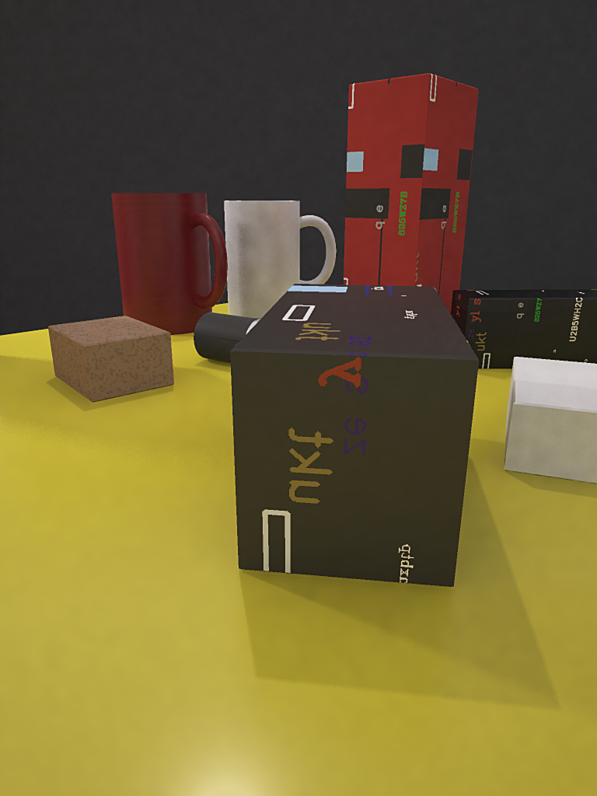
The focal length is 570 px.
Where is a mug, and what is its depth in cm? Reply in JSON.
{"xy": [267, 253], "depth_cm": 52.6}
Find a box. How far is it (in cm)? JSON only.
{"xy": [408, 182], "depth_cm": 38.9}
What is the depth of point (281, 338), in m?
0.166
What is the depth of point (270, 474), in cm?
16.6
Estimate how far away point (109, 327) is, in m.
0.352
